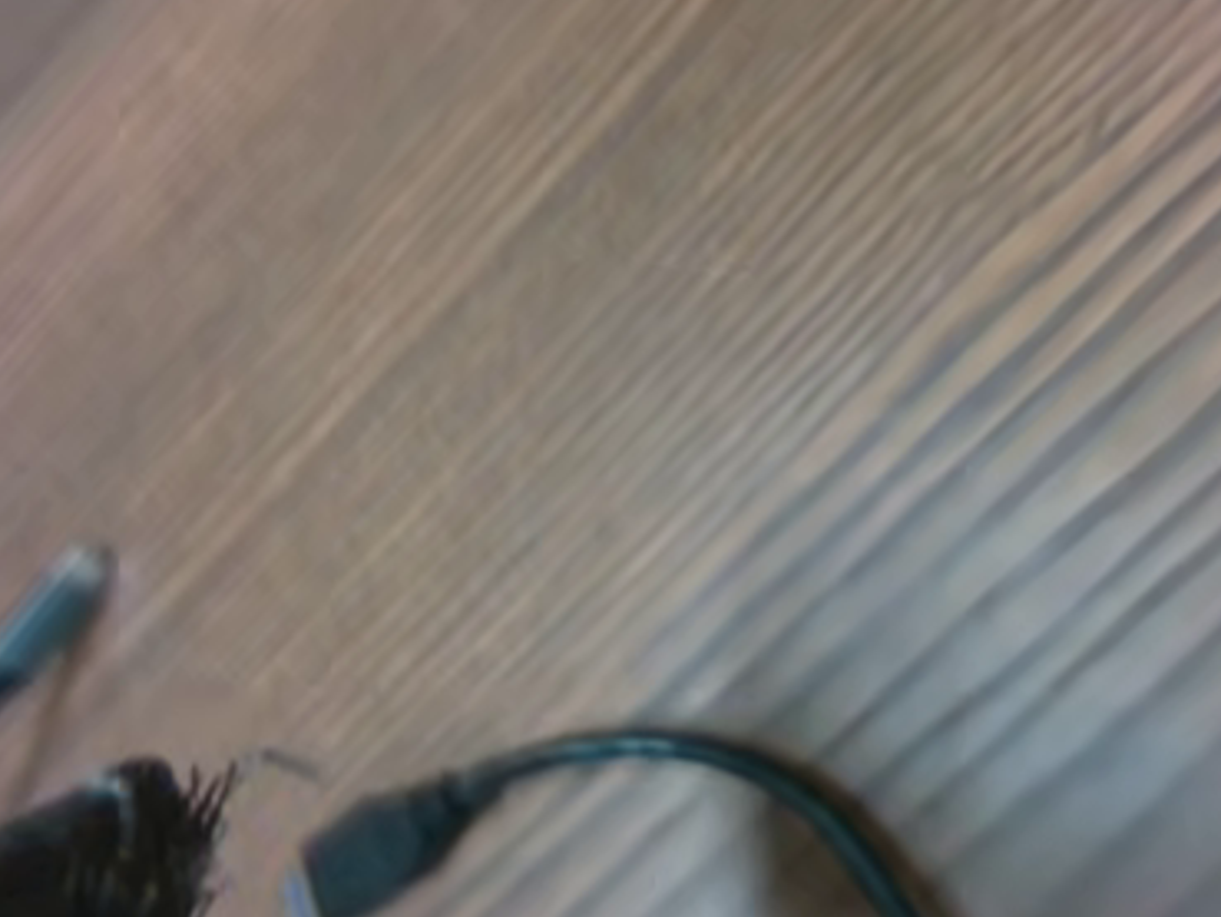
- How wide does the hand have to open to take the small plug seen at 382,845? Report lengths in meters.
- Probably around 0.018 m.
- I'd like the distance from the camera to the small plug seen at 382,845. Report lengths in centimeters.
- 19.0 cm or so.
